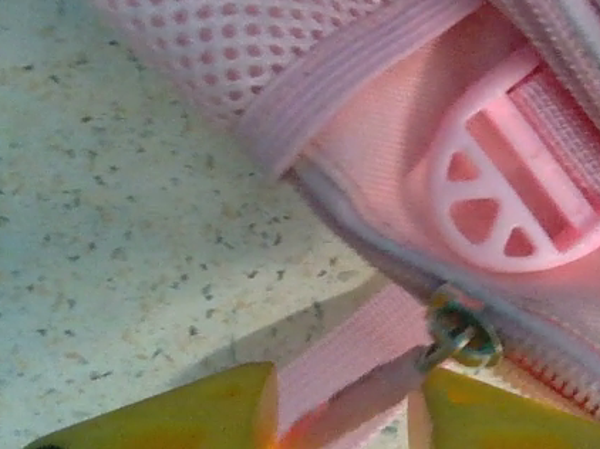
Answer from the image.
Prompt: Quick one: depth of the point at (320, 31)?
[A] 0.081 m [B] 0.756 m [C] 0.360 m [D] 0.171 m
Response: A

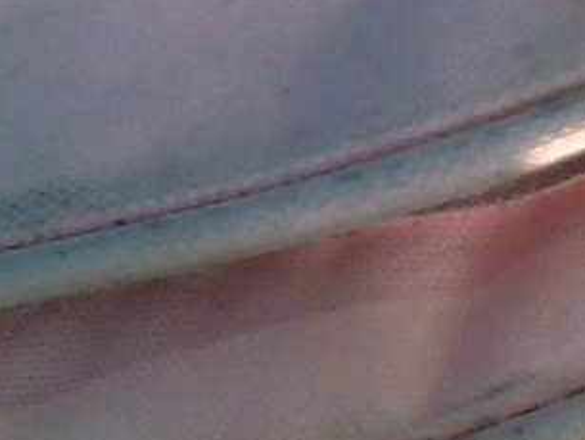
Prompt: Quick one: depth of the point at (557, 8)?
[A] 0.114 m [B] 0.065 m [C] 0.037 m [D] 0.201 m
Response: B

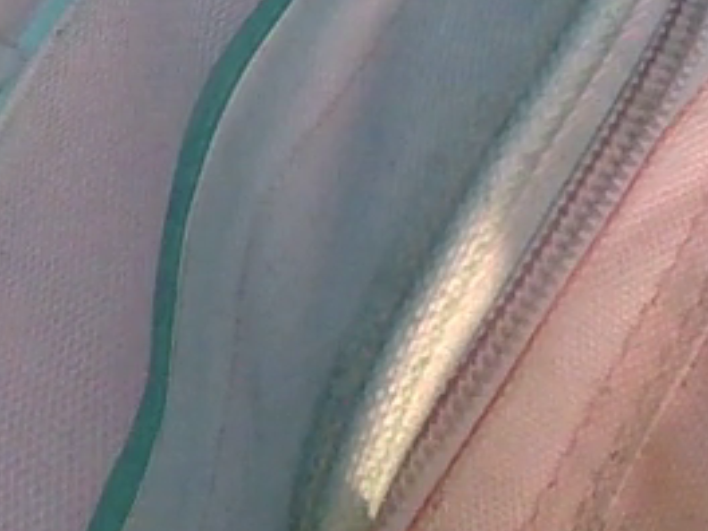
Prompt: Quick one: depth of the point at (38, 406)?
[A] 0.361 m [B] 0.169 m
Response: B

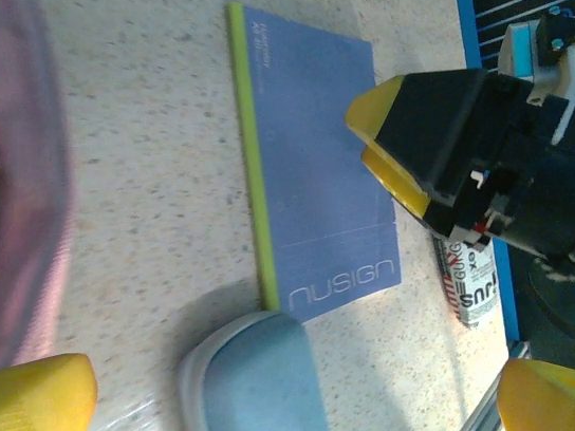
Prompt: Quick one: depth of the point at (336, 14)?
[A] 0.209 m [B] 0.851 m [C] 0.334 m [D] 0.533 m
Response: C

